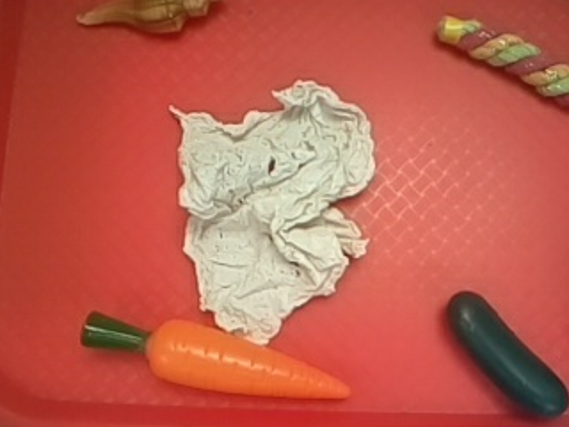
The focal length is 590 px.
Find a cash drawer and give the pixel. Not found.
Checking: how far is the carrot at x=244, y=356 from my camera right now? About 275 millimetres.
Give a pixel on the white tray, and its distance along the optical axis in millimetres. No white tray in view.
Locate the crumpled paper with one point. x=271, y=205
Distance between point x=470, y=378 and point x=544, y=64 please About 159 millimetres.
